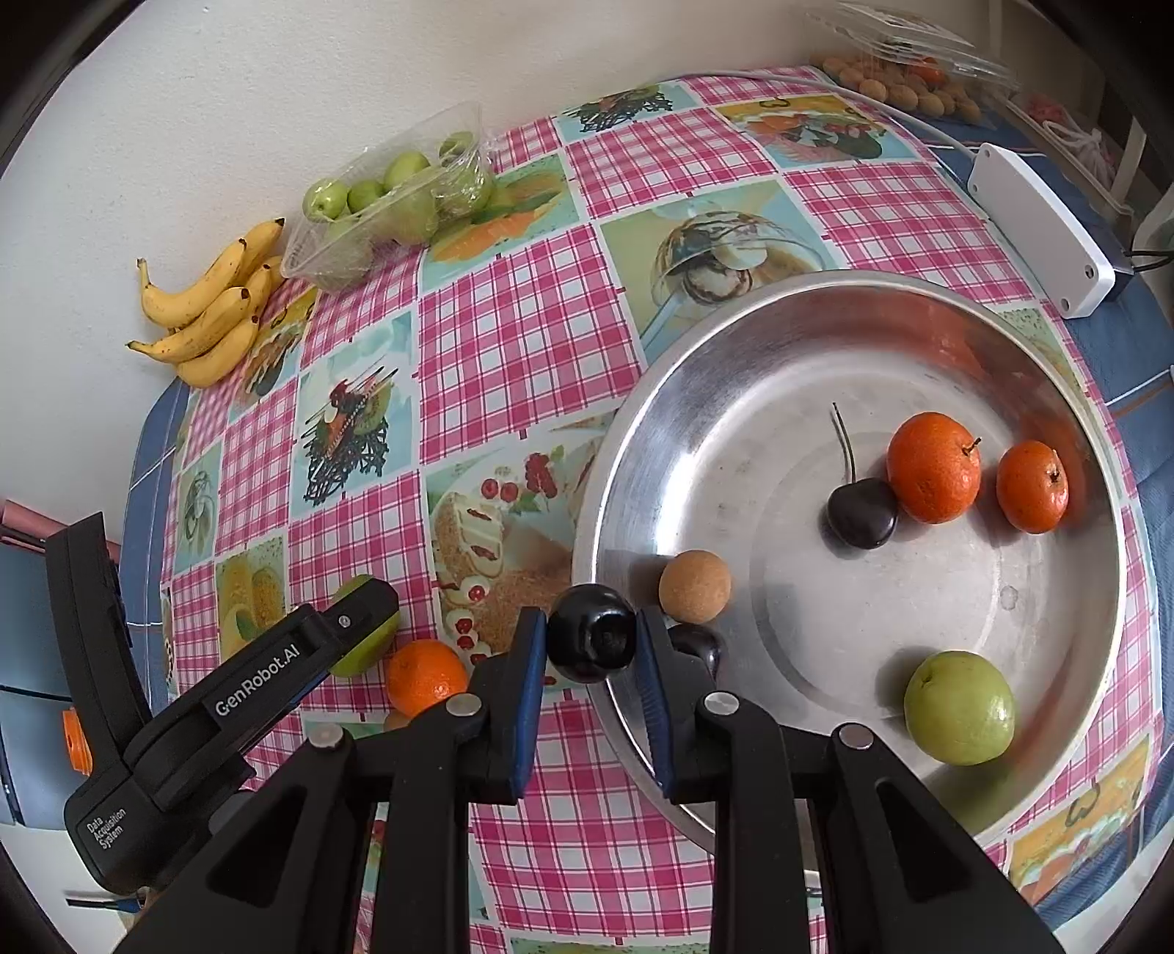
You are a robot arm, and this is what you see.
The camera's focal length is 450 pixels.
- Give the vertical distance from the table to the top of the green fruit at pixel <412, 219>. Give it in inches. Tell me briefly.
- Its top is 1.9 inches up.
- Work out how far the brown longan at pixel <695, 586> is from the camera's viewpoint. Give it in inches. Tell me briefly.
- Estimated at 5.9 inches.
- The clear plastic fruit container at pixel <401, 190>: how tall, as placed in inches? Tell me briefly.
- It stands 2.4 inches high.
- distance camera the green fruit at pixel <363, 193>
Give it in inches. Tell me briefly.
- I'd say 11.7 inches.
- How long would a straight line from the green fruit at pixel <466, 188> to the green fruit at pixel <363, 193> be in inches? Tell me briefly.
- Around 5.7 inches.
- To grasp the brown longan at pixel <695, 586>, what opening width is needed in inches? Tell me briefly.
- 1.0 inches wide.
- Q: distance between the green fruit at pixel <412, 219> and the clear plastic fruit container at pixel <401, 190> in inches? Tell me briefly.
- Looks like 1.0 inches.
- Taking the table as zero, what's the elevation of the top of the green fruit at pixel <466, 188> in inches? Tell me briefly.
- Its top is 1.8 inches up.
